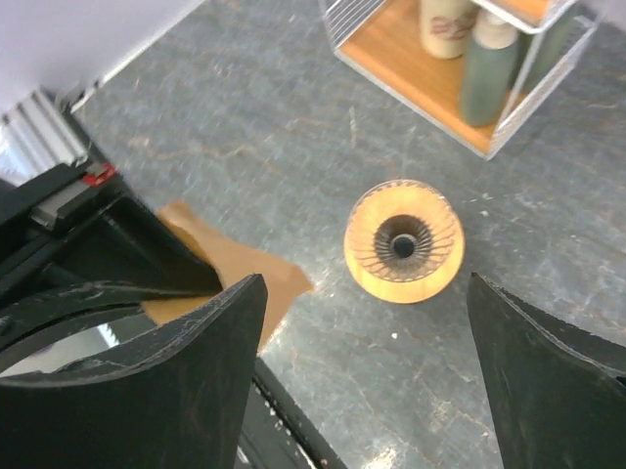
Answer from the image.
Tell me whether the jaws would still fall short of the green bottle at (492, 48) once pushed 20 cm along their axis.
Yes

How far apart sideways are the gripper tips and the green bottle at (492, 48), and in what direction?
My estimate is 14 cm right.

